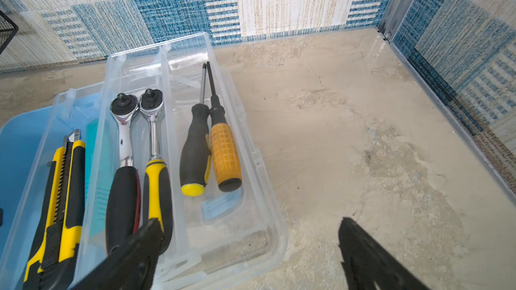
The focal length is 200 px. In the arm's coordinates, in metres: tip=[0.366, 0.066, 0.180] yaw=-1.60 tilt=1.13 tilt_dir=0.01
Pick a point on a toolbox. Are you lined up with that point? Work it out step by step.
Toolbox: at (207, 265)
Going straight down, the gripper lands at: (261, 262)
Gap right in the picture ≈ -0.062 m
Gap up in the picture ≈ -0.003 m
Picture right, in the arm's axes = (cos(yaw), sin(yaw)) = (cos(-1.60), sin(-1.60)) = (-0.029, -1.000)
Picture up, in the arm's axes = (-sin(yaw), cos(yaw)) = (1.000, -0.029)
Move = gap right × picture right + gap up × picture up = -0.062 × (-0.029, -1.000) + (-0.003) × (1.000, -0.029) = (-0.001, 0.062) m
Target = tip + move = (0.366, 0.066) + (-0.001, 0.062) = (0.365, 0.128) m
Length of the move = √((-0.001)² + 0.062²) = 0.062 m
Lined up (within 0.02 m)? 0.062 ≥ 0.02, so no
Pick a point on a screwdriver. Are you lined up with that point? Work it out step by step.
Screwdriver: at (194, 161)
Going straight down, the gripper lands at: (261, 262)
Gap right in the picture ≈ -0.045 m
Gap up in the picture ≈ 0.052 m
Picture right, in the arm's axes = (cos(yaw), sin(yaw)) = (cos(-1.60), sin(-1.60)) = (-0.029, -1.000)
Picture up, in the arm's axes = (-sin(yaw), cos(yaw)) = (1.000, -0.029)
Move = gap right × picture right + gap up × picture up = -0.045 × (-0.029, -1.000) + 0.052 × (1.000, -0.029) = (0.053, 0.043) m
Target = tip + move = (0.366, 0.066) + (0.053, 0.043) = (0.419, 0.109) m
Length of the move = √(0.053² + 0.043²) = 0.068 m
Lined up (within 0.02 m)? 0.068 ≥ 0.02, so no
